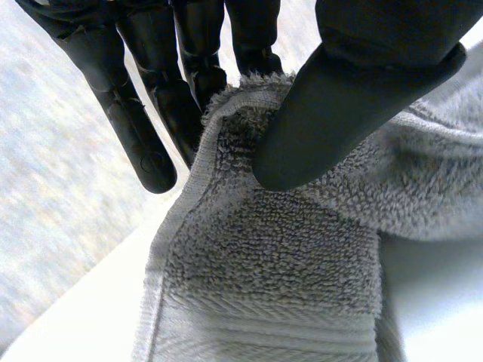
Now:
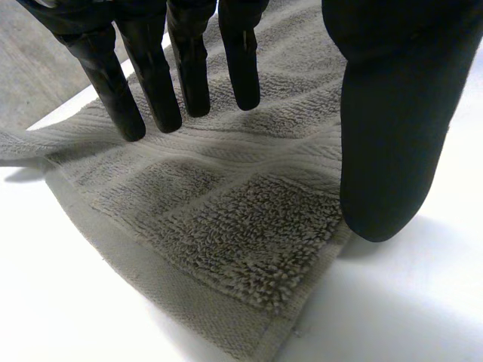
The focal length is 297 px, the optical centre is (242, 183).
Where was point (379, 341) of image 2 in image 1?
out of view
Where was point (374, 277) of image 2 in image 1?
out of view
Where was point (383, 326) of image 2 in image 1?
out of view
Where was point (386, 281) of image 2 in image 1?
out of view
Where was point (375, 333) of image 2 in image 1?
out of view
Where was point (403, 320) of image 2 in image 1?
out of view
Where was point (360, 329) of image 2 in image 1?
out of view
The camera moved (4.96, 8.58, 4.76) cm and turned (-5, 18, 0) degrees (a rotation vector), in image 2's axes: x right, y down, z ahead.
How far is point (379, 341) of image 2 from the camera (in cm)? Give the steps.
In image 1: out of view, so can't triangulate
Estimated depth ≈ 10.7 cm
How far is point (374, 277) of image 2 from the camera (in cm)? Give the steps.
In image 1: out of view, so can't triangulate
Estimated depth ≈ 12.4 cm
